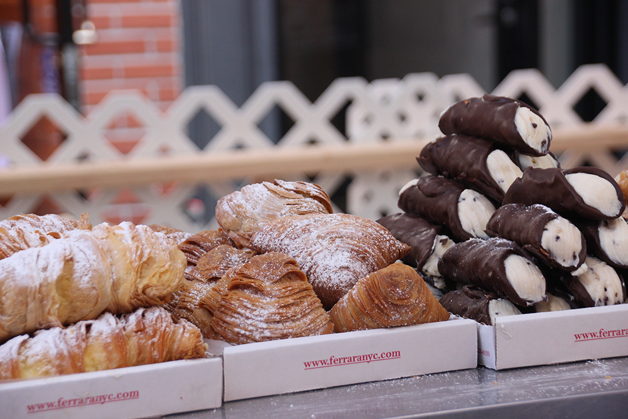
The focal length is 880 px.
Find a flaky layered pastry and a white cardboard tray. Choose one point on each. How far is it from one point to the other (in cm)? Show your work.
Flaky layered pastry: at (331, 249), depth ≈ 72.1 cm
White cardboard tray: at (347, 359), depth ≈ 65.4 cm
Gap in the image plane ≈ 7.9 cm
Depth gap = 72.1 - 65.4 = 6.7 cm
Straight-line distance = sqrt(gap in the image plane^2 + depth gap^2) = sqrt(7.9^2 + 6.7^2) = 10.4 cm
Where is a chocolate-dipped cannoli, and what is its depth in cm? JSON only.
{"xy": [498, 123], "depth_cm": 75.2}
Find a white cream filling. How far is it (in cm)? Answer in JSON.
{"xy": [596, 192], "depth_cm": 68.5}
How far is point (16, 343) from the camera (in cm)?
61.5
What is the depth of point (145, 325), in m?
0.64
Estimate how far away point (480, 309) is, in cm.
70.7
